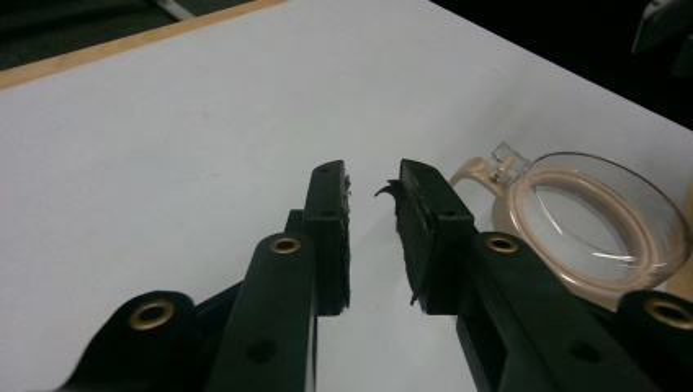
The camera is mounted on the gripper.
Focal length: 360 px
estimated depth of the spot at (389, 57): 433 millimetres.
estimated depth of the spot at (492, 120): 390 millimetres.
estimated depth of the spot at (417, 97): 390 millimetres.
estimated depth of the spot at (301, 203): 271 millimetres.
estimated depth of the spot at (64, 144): 268 millimetres.
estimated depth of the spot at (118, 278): 214 millimetres.
